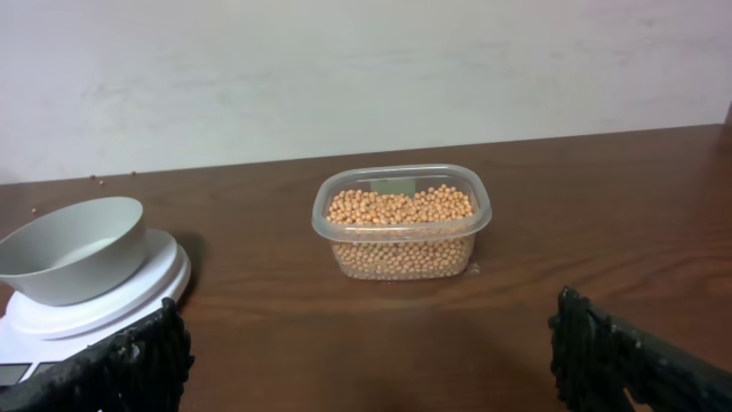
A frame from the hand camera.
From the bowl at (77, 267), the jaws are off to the right as seen in the photo.
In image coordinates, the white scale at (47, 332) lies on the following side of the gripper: left.
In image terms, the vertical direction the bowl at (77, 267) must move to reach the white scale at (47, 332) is down.
